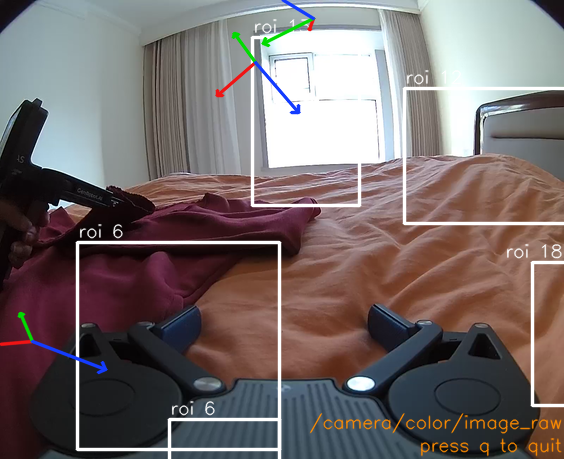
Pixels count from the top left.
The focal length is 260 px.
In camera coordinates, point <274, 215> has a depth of 27 cm.
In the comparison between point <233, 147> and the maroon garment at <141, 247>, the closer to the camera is the maroon garment at <141, 247>.
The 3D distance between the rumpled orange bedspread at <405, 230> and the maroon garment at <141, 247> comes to 28 cm.
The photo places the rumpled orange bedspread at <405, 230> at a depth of 26 cm.
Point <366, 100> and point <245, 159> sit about 172 cm from each other.
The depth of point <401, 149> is 232 cm.
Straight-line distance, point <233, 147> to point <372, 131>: 170 cm.
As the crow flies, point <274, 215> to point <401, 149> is 255 cm.
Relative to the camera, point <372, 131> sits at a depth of 288 cm.
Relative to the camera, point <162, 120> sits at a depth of 248 cm.
